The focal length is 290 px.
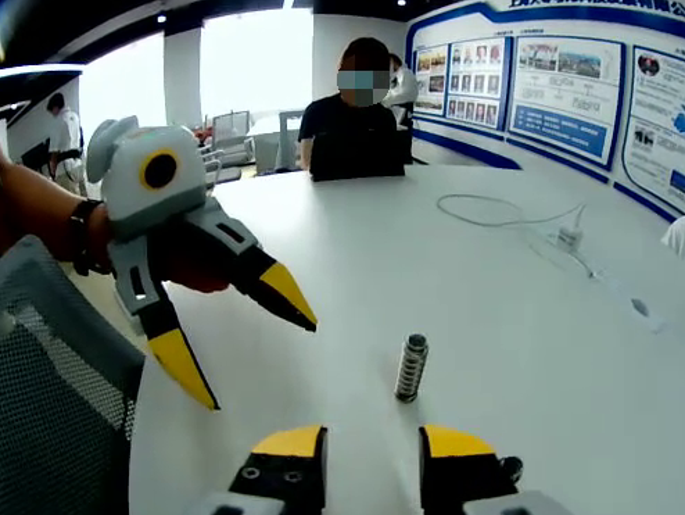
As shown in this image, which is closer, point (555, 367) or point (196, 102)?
point (555, 367)

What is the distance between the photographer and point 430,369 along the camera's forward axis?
20.6 centimetres

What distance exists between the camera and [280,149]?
66.94 inches

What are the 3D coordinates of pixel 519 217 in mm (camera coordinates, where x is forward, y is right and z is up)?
(489, 337, 87)

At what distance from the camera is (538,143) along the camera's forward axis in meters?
2.01

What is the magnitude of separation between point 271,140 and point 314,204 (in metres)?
1.75

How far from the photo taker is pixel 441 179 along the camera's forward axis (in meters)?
0.68

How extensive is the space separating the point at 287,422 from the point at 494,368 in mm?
165

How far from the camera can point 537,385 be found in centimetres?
17.9

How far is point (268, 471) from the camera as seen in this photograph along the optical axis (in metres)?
0.07

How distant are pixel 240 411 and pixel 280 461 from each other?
0.12 meters

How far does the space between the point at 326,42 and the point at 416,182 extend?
4306 millimetres

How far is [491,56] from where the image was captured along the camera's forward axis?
222.3 cm

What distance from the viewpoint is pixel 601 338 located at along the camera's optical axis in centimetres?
21.1

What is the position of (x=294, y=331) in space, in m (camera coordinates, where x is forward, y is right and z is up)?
(0.249, -0.043, -0.064)

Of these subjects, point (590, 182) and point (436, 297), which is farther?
point (590, 182)

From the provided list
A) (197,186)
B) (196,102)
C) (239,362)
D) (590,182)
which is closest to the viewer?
(197,186)

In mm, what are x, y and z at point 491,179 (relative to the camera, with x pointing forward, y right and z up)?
(722, 406, 228)

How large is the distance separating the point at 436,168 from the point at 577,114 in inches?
74.13

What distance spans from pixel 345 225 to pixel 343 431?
317mm

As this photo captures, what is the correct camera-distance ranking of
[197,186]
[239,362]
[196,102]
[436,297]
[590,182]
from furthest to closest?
[196,102]
[590,182]
[436,297]
[239,362]
[197,186]

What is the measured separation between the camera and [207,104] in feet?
11.91

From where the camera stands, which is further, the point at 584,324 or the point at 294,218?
the point at 294,218
